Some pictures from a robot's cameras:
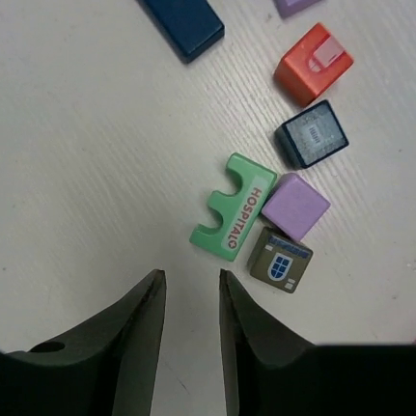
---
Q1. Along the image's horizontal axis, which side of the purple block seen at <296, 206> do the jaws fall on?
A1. left

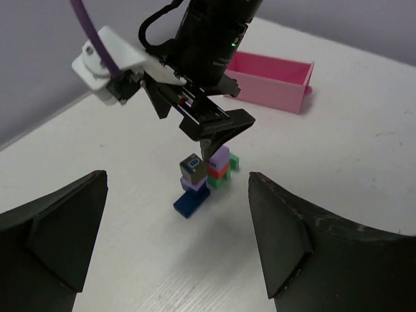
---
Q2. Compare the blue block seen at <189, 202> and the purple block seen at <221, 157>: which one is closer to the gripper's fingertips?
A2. the purple block

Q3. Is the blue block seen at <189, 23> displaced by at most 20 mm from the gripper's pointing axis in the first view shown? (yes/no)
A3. no

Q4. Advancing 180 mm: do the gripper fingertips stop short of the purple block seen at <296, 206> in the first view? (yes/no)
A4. no

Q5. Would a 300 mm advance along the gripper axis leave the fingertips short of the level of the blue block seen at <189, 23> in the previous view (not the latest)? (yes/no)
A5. no

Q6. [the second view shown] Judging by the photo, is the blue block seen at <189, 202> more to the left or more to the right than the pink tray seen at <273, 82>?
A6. left

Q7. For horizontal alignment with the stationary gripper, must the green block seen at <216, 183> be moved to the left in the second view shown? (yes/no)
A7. yes

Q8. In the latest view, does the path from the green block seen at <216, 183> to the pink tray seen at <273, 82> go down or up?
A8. up

